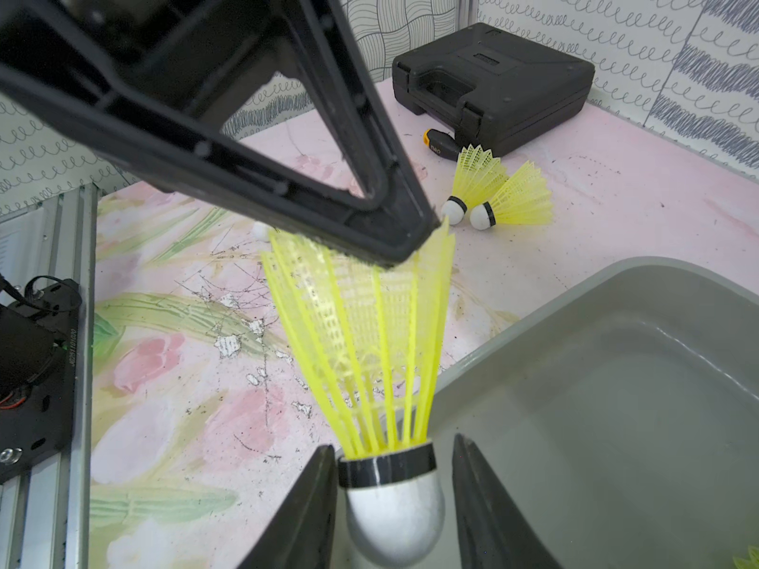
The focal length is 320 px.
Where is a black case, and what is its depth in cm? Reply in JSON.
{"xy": [495, 84], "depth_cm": 41.3}
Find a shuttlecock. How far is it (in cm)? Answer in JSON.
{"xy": [520, 204], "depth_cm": 33.0}
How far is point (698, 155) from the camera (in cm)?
42.0
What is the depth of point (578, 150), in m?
0.422
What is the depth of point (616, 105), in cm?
48.2
